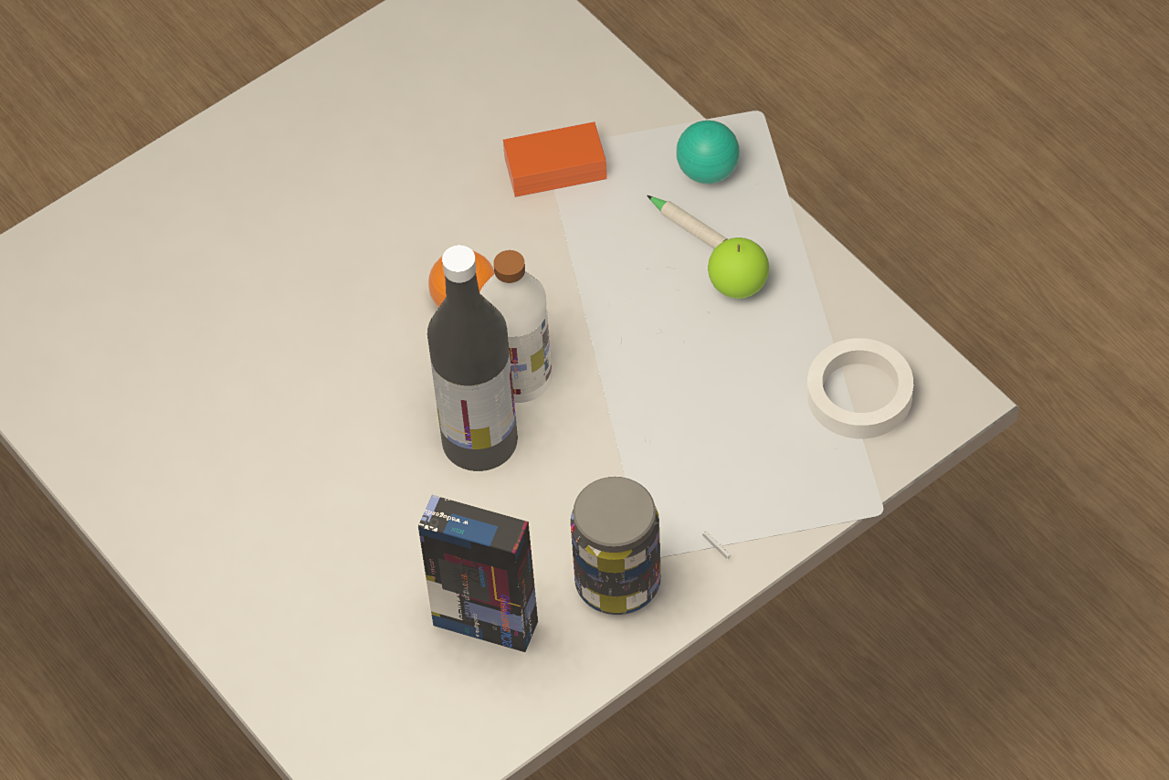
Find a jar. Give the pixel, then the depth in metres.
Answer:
(616, 545), 2.800 metres

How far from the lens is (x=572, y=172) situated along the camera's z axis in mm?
3180

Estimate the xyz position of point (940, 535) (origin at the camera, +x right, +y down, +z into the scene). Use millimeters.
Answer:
(428, 175, 3646)

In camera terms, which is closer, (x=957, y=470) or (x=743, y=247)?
(x=743, y=247)

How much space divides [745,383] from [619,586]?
303 millimetres

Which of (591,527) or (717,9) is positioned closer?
(591,527)

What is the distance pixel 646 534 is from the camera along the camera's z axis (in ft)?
9.22

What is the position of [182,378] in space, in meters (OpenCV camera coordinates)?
(-0.409, -0.012, 3.079)

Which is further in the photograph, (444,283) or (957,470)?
(957,470)

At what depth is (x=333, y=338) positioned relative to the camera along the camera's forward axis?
3.10 m

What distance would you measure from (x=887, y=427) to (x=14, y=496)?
123.7cm

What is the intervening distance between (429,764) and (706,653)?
0.80 m

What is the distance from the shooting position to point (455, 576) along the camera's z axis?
2809 mm

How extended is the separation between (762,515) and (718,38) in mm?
1286

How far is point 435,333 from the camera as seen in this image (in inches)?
112.30

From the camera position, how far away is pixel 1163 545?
362.7 centimetres

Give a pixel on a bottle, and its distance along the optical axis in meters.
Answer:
(522, 323), 2.938 meters

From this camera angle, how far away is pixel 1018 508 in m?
3.66

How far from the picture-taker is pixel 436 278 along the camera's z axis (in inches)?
120.94
